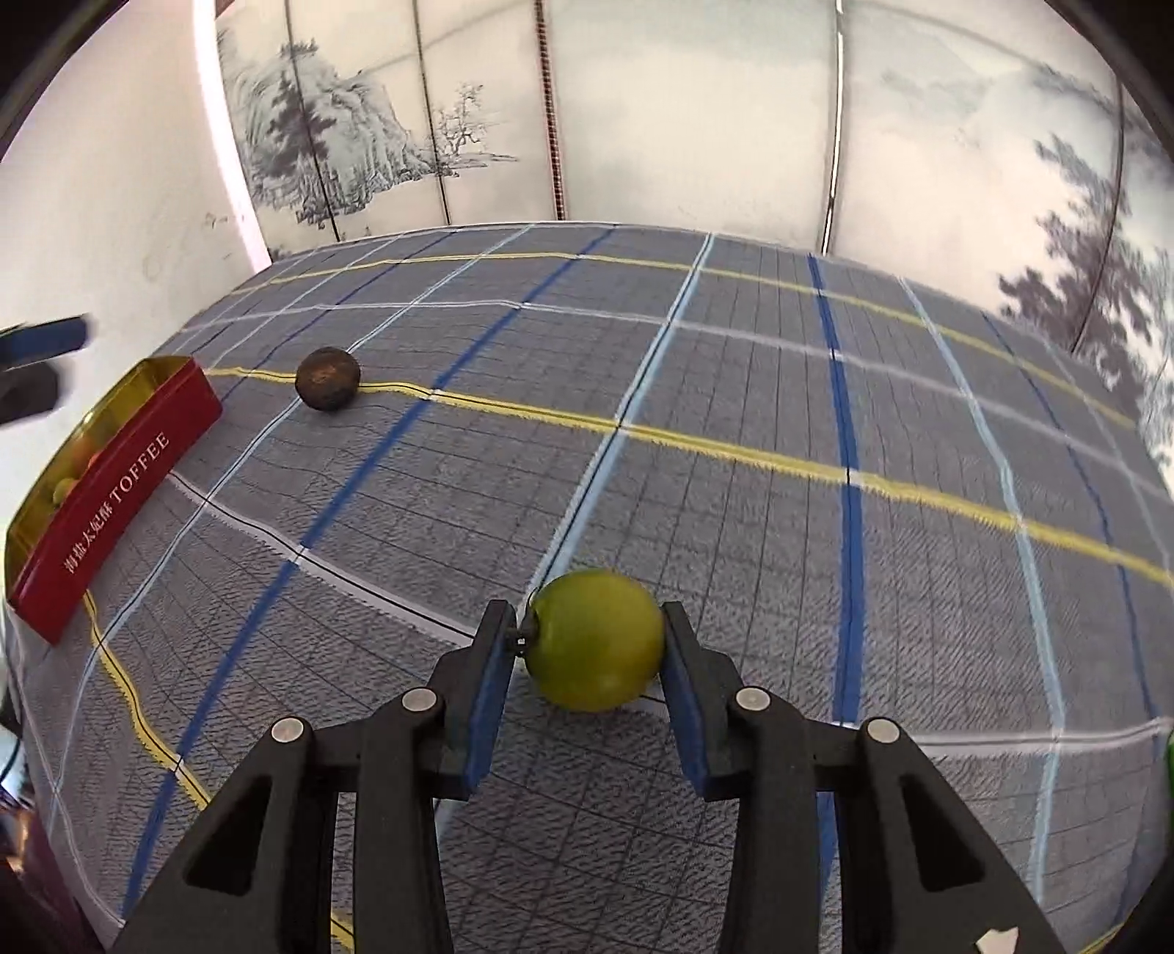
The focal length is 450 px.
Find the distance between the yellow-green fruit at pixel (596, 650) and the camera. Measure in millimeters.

About 94 millimeters.

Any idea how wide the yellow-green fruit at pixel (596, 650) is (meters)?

Maybe 0.029 meters.

